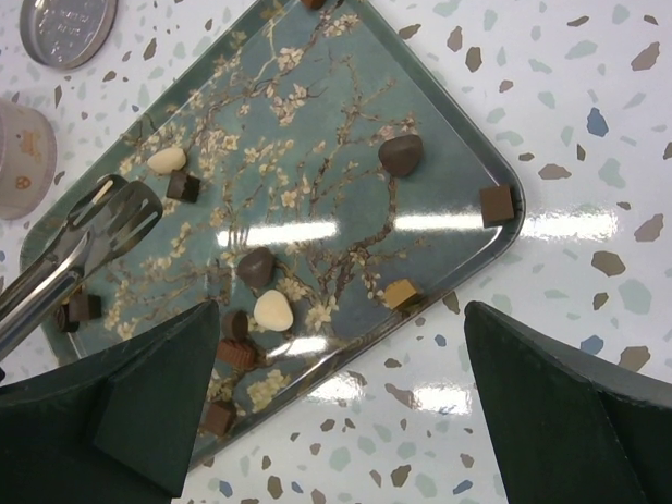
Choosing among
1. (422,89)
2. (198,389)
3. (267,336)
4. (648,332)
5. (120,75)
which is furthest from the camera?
(120,75)

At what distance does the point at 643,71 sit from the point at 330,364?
308 millimetres

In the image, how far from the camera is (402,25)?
35.5 centimetres

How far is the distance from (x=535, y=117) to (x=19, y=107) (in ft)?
1.718

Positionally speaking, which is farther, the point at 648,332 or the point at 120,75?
the point at 120,75

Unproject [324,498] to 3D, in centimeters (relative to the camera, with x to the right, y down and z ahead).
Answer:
(-1.0, 20.0, 34.2)

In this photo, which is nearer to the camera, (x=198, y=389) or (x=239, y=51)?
(x=198, y=389)

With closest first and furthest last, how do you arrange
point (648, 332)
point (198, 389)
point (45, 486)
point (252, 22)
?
point (45, 486) < point (198, 389) < point (648, 332) < point (252, 22)

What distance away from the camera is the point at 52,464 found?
66 mm

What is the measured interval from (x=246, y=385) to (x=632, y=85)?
374 millimetres

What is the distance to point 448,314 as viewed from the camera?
1.055ft

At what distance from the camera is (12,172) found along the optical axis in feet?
1.476

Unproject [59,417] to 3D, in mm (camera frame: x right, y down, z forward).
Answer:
(-44, 26, 68)

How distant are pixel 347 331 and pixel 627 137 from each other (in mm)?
245

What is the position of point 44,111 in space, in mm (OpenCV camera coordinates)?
(-339, -163, 502)

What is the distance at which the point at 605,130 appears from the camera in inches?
11.60

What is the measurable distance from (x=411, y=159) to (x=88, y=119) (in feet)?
1.222

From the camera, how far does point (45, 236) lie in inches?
18.56

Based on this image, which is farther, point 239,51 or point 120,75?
point 120,75

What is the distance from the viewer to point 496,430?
11.6cm

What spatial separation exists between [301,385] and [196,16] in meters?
0.374

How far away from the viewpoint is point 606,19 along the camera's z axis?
30.1 centimetres

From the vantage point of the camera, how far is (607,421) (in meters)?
0.066
